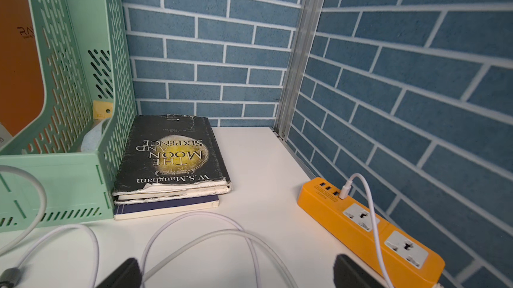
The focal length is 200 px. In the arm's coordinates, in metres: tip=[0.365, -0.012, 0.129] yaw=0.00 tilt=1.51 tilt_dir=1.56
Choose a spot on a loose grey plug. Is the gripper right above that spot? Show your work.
Loose grey plug: at (7, 278)
Spot straight below the gripper: below the image
Gap right in the image ≈ -0.192 m
Gap up in the image ≈ 0.043 m
Image right, in the arm's axes = (cos(yaw), sin(yaw)) = (cos(0.00), sin(0.00)) = (1.000, 0.000)
Image up, in the arm's axes = (-sin(yaw), cos(yaw)) = (0.000, 1.000)
Move = gap right × image right + gap up × image up = -0.192 × (1.000, 0.000) + 0.043 × (0.000, 1.000) = (-0.192, 0.043) m
Goal = tip + move = (0.365, -0.012) + (-0.192, 0.043) = (0.173, 0.031) m
Length of the move = √((-0.192)² + 0.043²) = 0.197 m
Lined up (within 0.02 m)? 0.197 ≥ 0.02, so no
